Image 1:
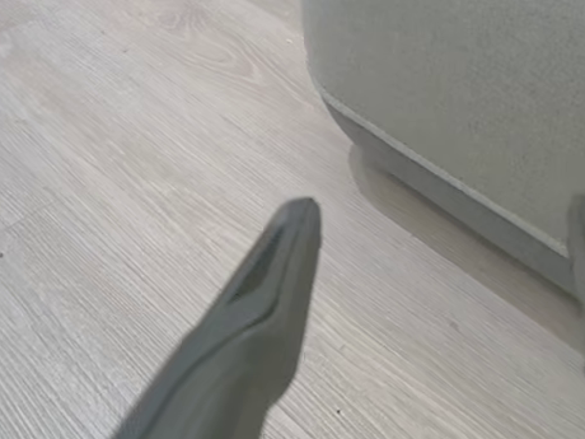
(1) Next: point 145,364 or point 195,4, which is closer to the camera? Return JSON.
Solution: {"result": "point 145,364"}
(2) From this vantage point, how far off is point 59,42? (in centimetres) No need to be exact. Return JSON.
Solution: {"result_cm": 87}
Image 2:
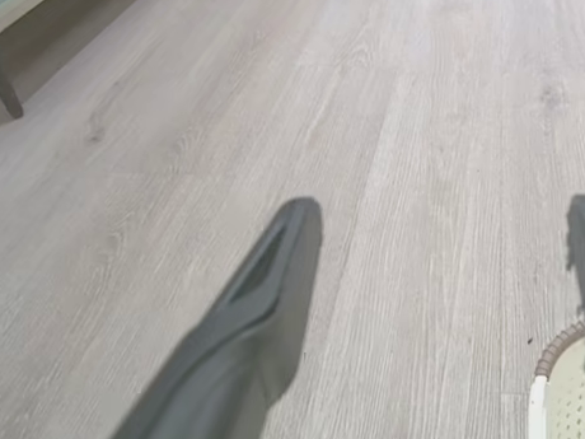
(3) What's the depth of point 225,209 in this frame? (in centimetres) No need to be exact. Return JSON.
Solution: {"result_cm": 91}
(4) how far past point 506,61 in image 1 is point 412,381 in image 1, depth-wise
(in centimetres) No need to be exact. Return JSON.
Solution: {"result_cm": 13}
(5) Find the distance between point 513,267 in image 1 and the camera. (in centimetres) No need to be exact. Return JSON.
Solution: {"result_cm": 59}
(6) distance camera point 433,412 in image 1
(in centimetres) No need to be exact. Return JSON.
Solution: {"result_cm": 51}
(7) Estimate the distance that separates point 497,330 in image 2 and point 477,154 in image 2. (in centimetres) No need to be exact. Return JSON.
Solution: {"result_cm": 31}
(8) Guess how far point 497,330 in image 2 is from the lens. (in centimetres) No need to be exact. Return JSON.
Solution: {"result_cm": 67}
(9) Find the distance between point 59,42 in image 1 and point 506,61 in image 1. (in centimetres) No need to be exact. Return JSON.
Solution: {"result_cm": 65}
